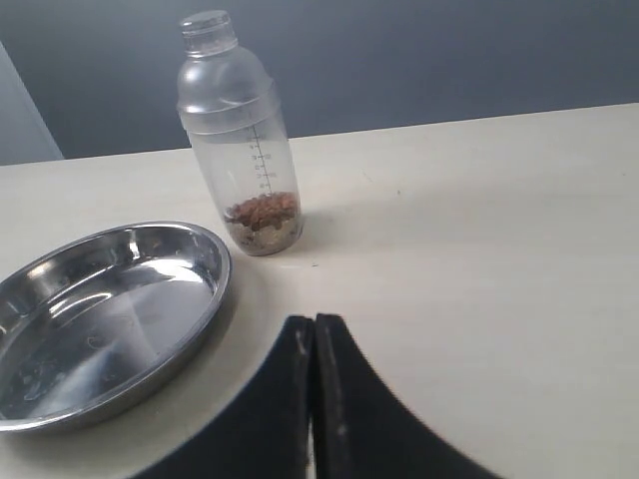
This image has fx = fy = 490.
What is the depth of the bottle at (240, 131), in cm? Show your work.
Physical span ≈ 7.6 cm
Edge pixels: (192, 147), (282, 119)
Span in the image = √((282 − 192)² + (147 − 119)²) = 94 px
Depth = focal length × physical span ÷ span in the image = 490 × 7.6 ÷ 94 = 39.6 cm
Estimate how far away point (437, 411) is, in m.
0.284
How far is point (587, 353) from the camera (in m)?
0.294
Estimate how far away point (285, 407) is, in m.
0.077
